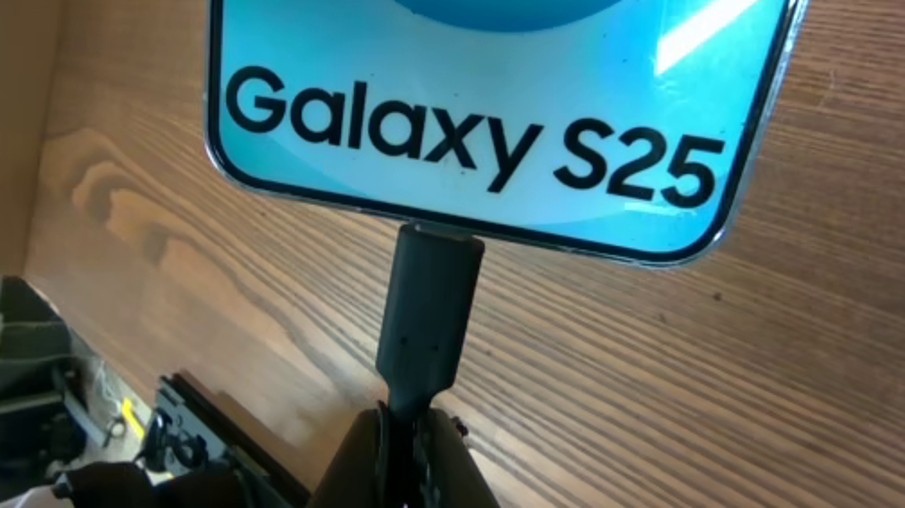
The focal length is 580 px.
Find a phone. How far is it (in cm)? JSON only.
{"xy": [500, 63], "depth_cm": 7.0}
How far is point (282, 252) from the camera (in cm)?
46.9
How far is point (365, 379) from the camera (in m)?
0.413
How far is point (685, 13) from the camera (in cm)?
6.4
